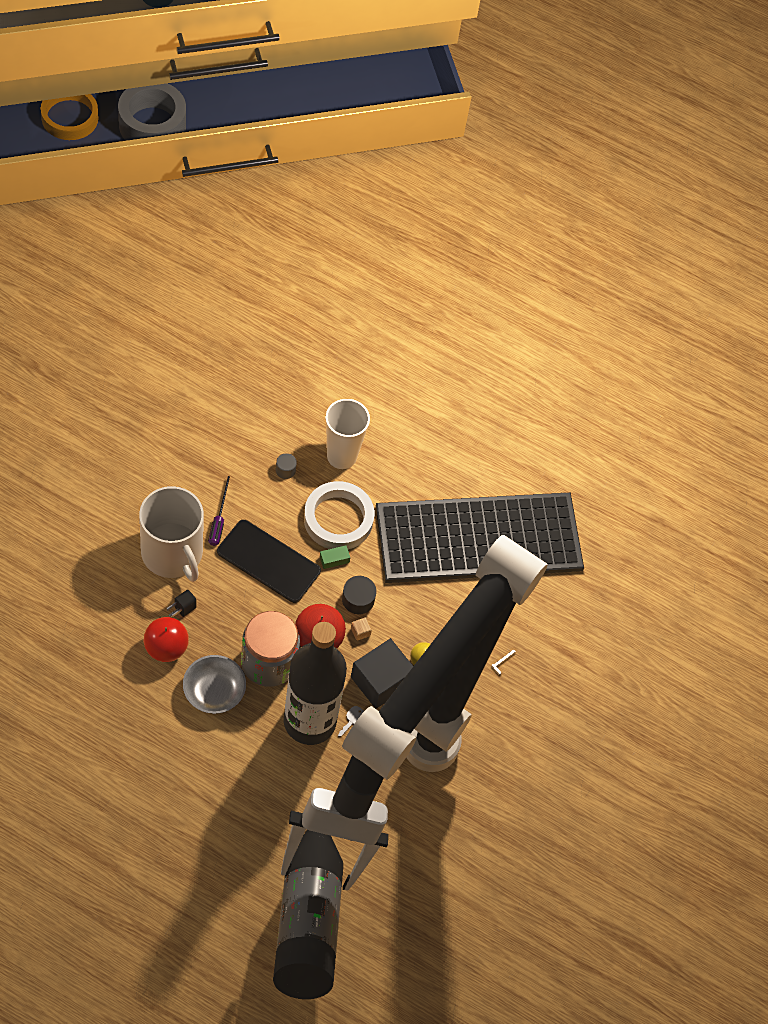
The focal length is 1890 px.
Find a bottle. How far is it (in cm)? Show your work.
Position in the image: (315, 688)
Endpoints: (288, 679), (343, 687)
Apparent size = √((343 - 288)² + (687 - 679)²) = 56 px
True size ≈ 7.5 cm
Distance = focal length × true size / apparent size = 1890 × 7.5 / 56 = 253.1 cm
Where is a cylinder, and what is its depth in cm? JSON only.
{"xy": [286, 466], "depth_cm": 285.3}
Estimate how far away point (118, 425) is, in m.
2.890
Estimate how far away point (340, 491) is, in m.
2.851
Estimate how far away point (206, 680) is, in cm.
270.2
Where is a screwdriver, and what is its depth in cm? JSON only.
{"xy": [218, 523], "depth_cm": 280.8}
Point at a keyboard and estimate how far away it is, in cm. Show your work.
Position in the image: (471, 530)
Endpoints: (380, 543), (577, 531)
Apparent size = √((577 - 380)² + (543 - 531)²) = 197 px
True size ≈ 30.2 cm
Distance = focal length × true size / apparent size = 1890 × 30.2 / 197 = 289.7 cm
